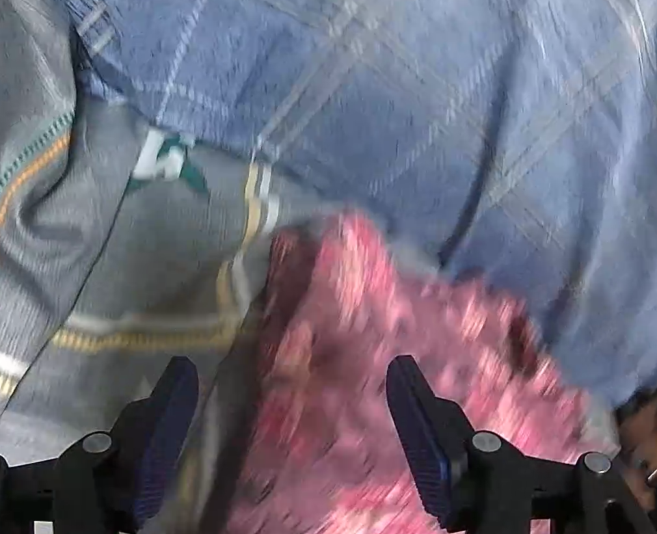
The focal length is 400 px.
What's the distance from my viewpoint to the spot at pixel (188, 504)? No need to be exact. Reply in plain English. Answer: The range from the camera to the spot at pixel (188, 504) is 15 cm.
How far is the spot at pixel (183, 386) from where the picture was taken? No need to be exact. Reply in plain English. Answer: The spot at pixel (183, 386) is at a depth of 9 cm.
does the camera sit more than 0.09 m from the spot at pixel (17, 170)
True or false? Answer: true
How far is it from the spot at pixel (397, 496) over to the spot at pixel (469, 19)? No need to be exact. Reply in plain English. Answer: The distance from the spot at pixel (397, 496) to the spot at pixel (469, 19) is 23 cm.
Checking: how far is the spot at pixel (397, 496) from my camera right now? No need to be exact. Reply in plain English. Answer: Relative to the camera, the spot at pixel (397, 496) sits at a depth of 17 cm.
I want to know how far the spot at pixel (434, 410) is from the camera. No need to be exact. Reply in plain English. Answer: In this image, the depth of the spot at pixel (434, 410) is roughly 9 cm.
